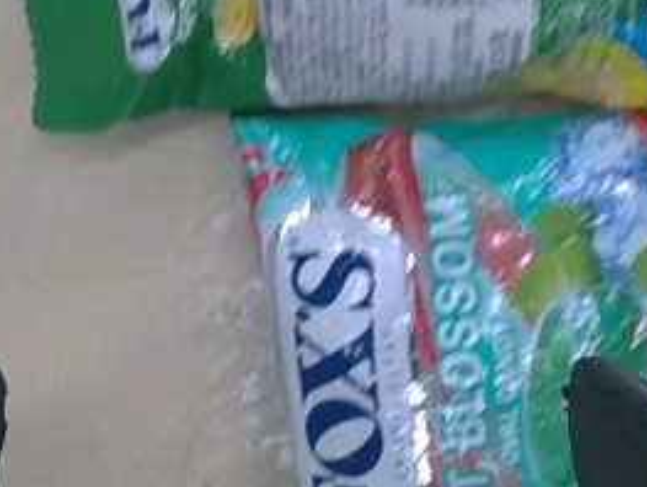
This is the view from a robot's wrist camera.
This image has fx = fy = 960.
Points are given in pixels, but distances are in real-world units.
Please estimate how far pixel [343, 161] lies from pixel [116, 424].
About 0.102 m.

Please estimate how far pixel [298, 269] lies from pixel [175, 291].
About 0.047 m.

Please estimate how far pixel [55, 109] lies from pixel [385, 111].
About 0.078 m.

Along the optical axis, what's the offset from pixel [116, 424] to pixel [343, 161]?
About -0.041 m.

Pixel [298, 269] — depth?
About 0.222 m.

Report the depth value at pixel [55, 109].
About 0.223 m.

